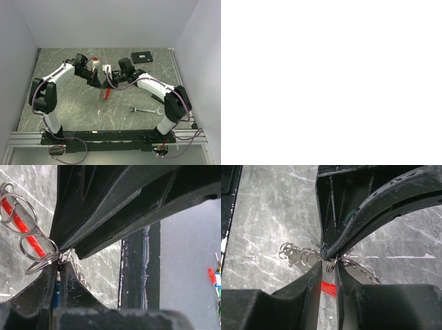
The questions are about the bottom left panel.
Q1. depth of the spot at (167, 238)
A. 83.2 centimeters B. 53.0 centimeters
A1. B

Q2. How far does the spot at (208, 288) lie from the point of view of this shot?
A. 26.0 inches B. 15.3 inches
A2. A

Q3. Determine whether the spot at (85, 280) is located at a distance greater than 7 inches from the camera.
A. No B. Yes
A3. B

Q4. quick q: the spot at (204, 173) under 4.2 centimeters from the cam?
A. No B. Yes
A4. A

